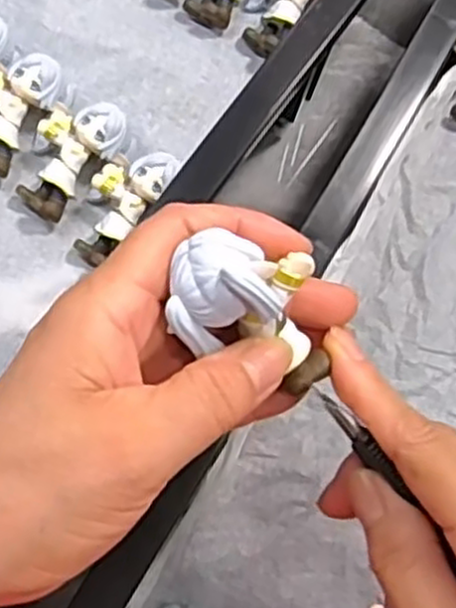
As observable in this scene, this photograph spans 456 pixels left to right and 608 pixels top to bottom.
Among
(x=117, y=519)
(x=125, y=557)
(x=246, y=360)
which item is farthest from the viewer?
(x=125, y=557)

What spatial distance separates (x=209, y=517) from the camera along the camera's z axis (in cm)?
35.2

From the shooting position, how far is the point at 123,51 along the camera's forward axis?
0.389m

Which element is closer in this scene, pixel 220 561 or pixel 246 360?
pixel 246 360

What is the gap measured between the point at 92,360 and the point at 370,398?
0.283 ft

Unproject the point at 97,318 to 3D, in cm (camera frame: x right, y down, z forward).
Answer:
(-3.4, 0.4, 19.8)

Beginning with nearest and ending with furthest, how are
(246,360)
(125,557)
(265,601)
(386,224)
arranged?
(246,360) < (125,557) < (265,601) < (386,224)

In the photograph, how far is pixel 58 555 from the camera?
18.5cm

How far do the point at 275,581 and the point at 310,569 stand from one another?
0.055ft

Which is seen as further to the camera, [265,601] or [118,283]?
[265,601]

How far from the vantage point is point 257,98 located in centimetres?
30.0

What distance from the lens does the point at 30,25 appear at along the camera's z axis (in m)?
0.389

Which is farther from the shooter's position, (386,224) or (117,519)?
(386,224)

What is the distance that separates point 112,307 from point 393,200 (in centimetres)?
22.7

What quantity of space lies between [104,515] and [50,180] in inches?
8.33

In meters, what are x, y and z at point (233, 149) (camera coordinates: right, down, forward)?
(0.002, -0.060, 0.296)

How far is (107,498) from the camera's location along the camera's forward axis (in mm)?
188

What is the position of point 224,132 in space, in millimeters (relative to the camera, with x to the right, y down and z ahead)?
(-2, -67, 297)

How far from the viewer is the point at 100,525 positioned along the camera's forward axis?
7.43 inches

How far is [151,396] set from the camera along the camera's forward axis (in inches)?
7.87

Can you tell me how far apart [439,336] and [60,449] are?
240mm

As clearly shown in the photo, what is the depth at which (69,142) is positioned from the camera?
35.9cm
